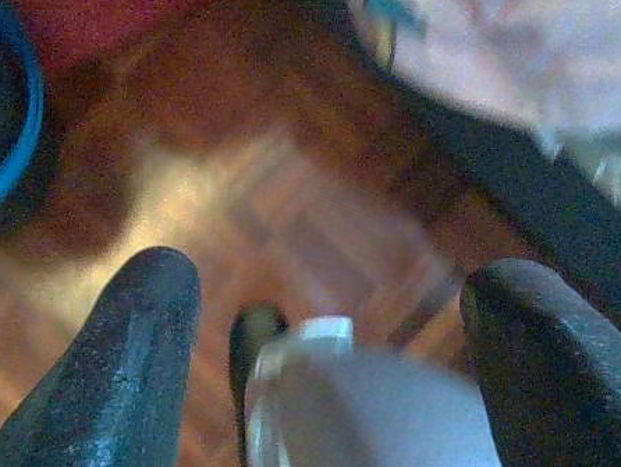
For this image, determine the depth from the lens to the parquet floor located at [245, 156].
64.2 cm.

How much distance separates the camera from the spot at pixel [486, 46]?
35.5 cm.

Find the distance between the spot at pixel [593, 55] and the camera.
30.6 cm.

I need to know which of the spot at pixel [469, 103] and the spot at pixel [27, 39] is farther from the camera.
The spot at pixel [27, 39].

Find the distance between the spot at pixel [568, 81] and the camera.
33.1 cm.

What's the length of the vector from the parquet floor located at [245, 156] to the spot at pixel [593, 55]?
40.5 cm.

